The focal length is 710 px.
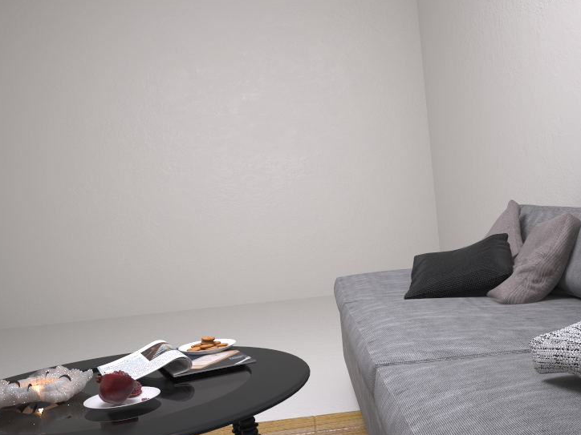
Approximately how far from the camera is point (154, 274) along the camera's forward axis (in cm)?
657

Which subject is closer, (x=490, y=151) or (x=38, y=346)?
(x=490, y=151)

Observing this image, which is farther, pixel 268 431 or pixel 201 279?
pixel 201 279

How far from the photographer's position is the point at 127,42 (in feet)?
21.4

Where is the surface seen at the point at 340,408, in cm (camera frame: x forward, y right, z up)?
(298, 21, -79)

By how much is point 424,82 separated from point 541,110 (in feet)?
9.90

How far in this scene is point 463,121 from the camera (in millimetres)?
5204

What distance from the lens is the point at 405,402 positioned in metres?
1.45

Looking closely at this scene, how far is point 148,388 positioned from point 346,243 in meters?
4.90

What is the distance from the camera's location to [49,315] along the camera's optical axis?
6.59m

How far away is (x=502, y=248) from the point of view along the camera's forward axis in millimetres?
2697

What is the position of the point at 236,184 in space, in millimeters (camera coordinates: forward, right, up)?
(6553, -490, 302)

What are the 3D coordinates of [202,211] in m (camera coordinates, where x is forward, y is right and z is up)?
(6.56, -0.79, 0.05)

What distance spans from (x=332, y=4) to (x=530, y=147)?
3.30 metres

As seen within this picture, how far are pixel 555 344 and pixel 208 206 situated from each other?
5.40 meters

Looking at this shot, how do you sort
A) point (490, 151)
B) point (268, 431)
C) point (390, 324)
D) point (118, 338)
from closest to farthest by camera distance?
1. point (390, 324)
2. point (268, 431)
3. point (490, 151)
4. point (118, 338)

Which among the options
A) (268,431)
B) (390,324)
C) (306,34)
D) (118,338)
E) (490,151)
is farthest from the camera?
(306,34)

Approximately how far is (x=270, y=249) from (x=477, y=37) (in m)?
2.85

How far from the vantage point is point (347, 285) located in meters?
3.16

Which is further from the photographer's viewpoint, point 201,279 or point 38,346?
point 201,279

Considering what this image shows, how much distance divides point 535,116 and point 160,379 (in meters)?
2.59

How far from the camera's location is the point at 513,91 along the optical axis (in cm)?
399

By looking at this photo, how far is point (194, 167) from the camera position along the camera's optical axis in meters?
6.55
